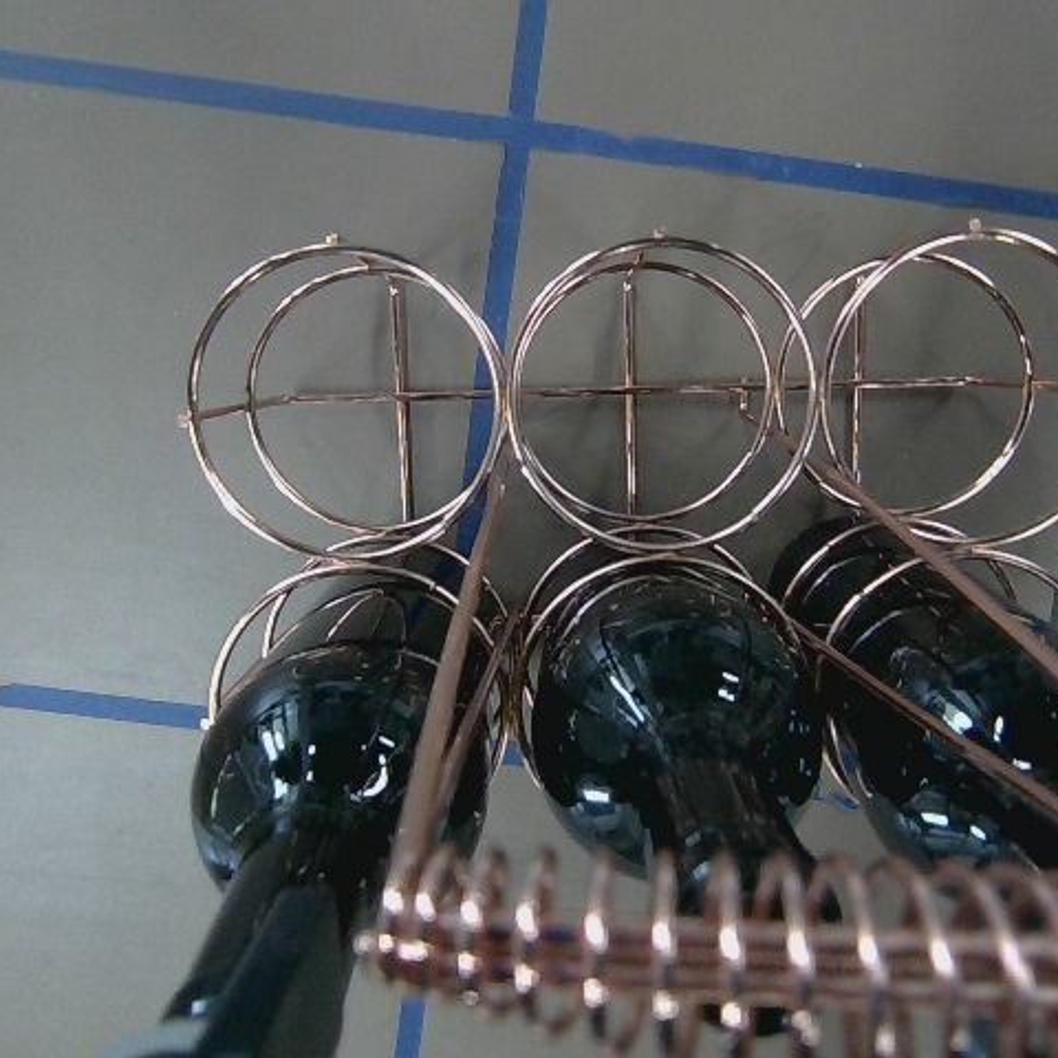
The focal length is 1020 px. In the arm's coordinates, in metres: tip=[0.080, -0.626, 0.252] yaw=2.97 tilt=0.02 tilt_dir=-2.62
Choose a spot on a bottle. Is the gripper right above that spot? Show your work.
Bottle: at (911, 633)
Where the gripper would land: (618, 769)
Gap right in the picture ≈ 0.079 m
Gap up in the picture ≈ 0.022 m
Picture right, in the arm's axes = (cos(yaw), sin(yaw)) = (cos(2.97), sin(2.97)) = (-0.985, 0.171)
Picture up, in the arm's axes = (-sin(yaw), cos(yaw)) = (-0.171, -0.985)
Move = gap right * picture right + gap up * picture up = 0.079 * (-0.985, 0.171) + 0.022 * (-0.171, -0.985) = (-0.082, -0.008) m
Goal = tip + move = (0.080, -0.626) + (-0.082, -0.008) = (-0.002, -0.634) m
Length of the move = sqrt((-0.082)^2 + (-0.008)^2) = 0.082 m
Lined up (within 0.02 m)? 0.082 >= 0.02, so no
